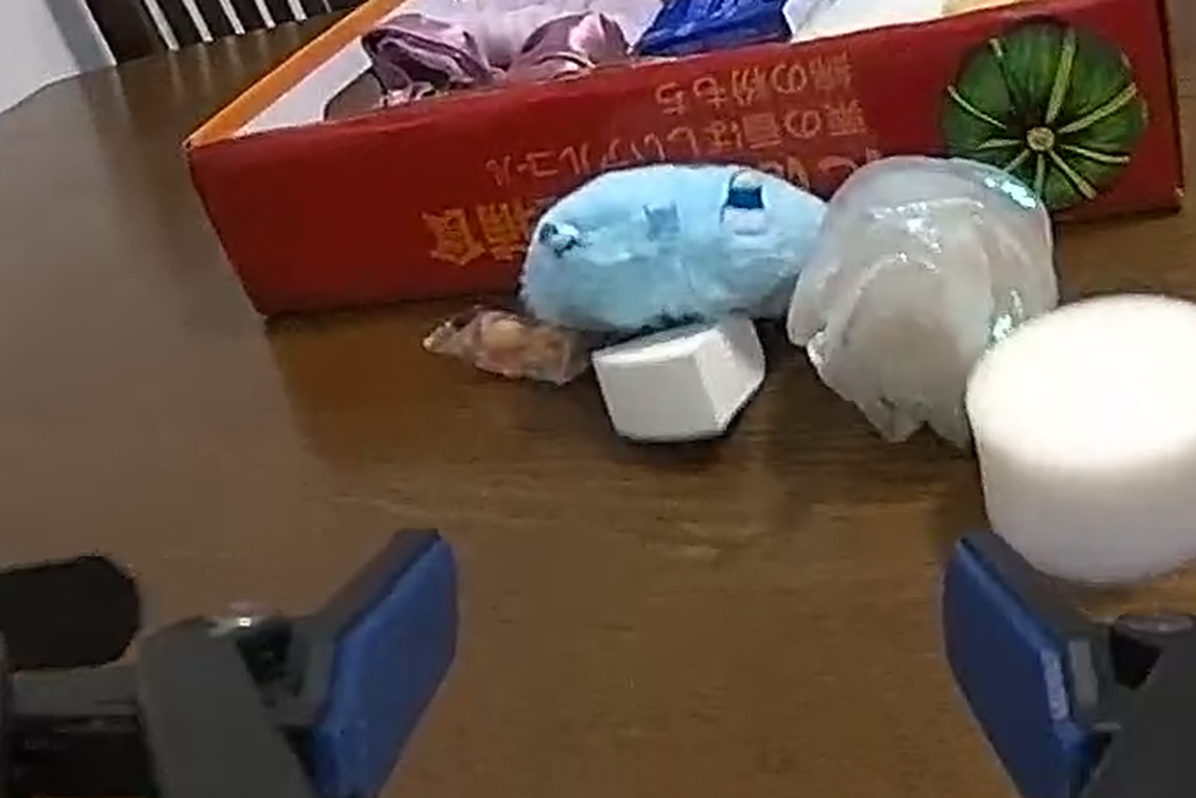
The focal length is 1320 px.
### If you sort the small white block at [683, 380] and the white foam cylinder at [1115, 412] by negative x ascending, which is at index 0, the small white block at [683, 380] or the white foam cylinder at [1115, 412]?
the white foam cylinder

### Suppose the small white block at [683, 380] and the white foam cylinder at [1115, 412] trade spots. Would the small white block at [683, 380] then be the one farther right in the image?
yes

